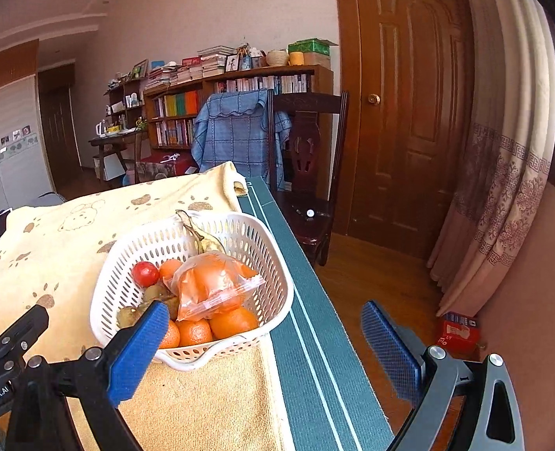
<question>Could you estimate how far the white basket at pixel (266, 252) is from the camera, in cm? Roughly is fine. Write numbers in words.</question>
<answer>Twenty-three centimetres.</answer>
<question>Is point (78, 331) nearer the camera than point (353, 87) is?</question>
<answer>Yep.</answer>
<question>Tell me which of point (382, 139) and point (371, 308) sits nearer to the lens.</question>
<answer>Point (371, 308).</answer>
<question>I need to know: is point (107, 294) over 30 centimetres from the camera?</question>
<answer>Nope.</answer>
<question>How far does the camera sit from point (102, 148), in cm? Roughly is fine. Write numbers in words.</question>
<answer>Two hundred forty-one centimetres.</answer>
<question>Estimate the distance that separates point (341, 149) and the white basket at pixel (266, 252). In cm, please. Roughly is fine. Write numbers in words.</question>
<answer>Ninety-nine centimetres.</answer>
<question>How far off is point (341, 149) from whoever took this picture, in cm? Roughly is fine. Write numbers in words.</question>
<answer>One hundred nine centimetres.</answer>
